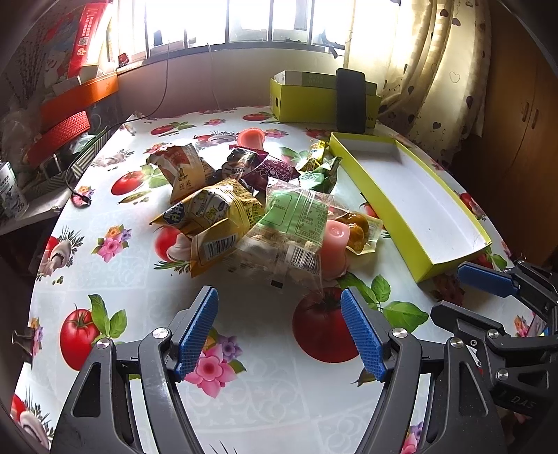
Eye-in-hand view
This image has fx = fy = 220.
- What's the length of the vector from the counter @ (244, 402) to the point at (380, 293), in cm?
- about 14.8 centimetres
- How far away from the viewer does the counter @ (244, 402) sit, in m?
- about 0.115 metres
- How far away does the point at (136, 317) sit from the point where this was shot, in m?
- about 0.149 metres
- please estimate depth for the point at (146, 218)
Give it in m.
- about 0.228 metres
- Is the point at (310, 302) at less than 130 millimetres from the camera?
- no
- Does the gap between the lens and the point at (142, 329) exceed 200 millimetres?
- no
